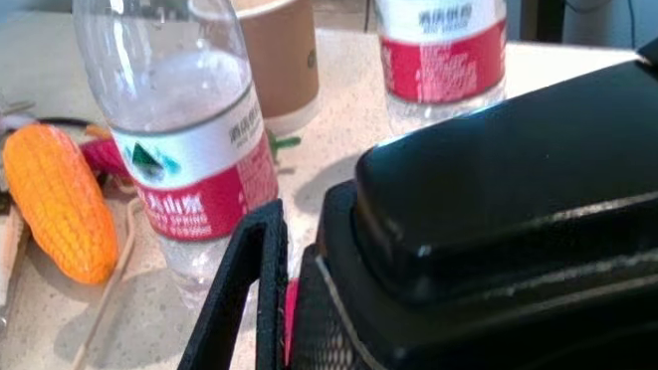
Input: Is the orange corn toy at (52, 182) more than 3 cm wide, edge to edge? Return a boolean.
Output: True
